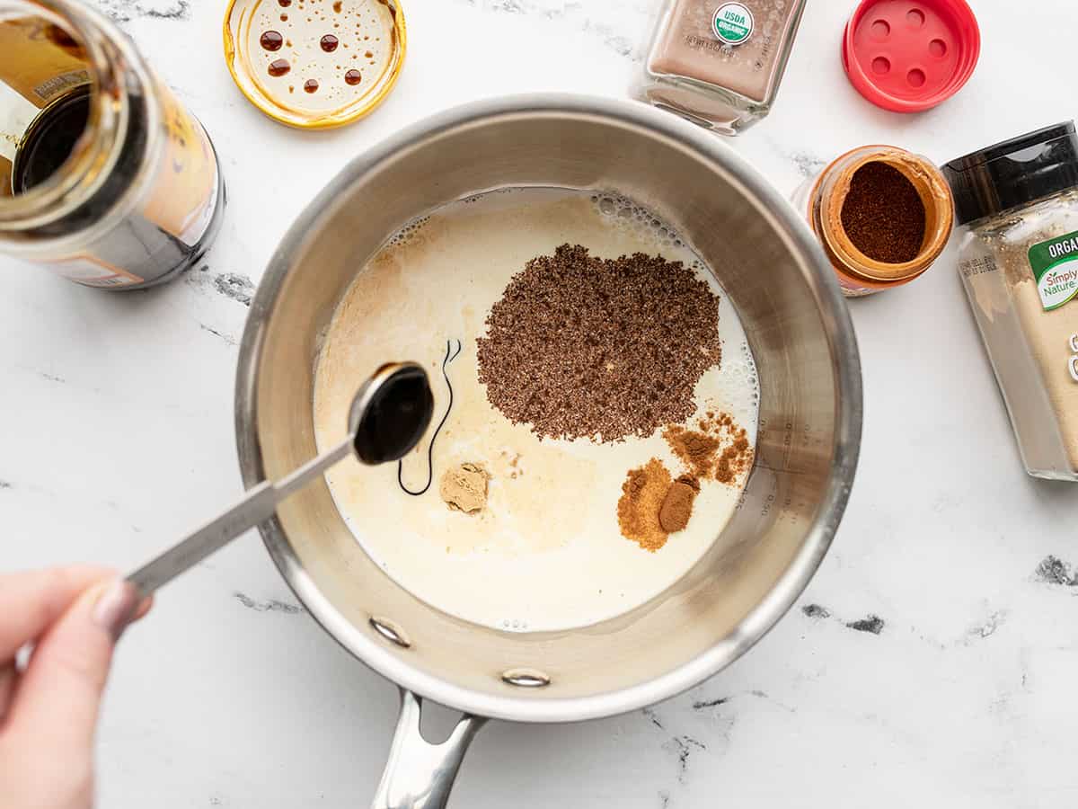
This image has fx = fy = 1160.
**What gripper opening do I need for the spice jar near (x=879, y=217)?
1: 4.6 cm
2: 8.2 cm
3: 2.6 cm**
1

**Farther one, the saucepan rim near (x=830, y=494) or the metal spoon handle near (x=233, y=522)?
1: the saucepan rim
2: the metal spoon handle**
1

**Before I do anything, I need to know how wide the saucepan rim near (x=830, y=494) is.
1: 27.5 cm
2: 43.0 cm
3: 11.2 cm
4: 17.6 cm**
4

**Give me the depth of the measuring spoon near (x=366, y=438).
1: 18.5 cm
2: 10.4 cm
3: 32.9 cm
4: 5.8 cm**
3

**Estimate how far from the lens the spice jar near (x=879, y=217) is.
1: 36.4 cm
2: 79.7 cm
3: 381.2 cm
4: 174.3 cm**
1

